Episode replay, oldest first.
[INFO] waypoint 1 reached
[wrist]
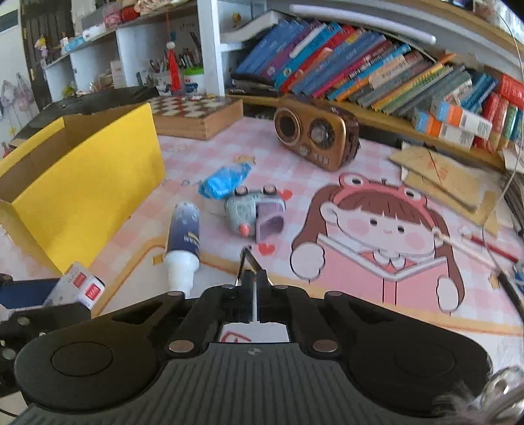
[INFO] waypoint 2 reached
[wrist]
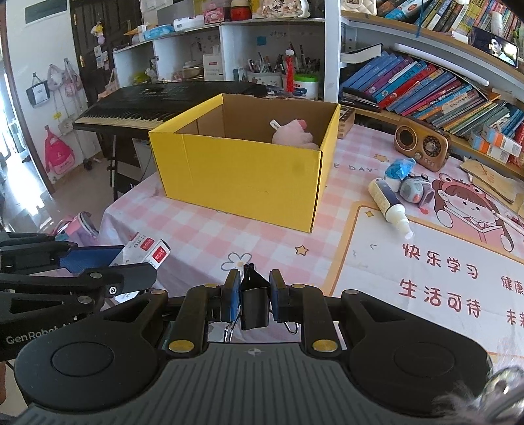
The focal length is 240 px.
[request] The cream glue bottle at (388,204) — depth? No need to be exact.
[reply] 31 cm
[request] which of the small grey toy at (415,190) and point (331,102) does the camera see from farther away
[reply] point (331,102)
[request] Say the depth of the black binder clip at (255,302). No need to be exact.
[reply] 11 cm
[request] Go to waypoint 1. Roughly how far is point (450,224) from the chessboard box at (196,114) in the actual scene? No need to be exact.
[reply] 46 cm
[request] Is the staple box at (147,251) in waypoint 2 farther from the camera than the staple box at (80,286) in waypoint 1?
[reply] yep
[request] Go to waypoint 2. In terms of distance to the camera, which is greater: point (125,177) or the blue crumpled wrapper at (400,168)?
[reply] point (125,177)
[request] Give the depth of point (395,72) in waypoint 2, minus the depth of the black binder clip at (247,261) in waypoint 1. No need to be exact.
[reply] 30 cm
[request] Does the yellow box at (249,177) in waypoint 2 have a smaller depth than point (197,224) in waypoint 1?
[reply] nope
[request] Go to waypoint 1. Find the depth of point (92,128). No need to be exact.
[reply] 32 cm
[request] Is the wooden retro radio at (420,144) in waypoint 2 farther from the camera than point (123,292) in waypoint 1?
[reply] yep
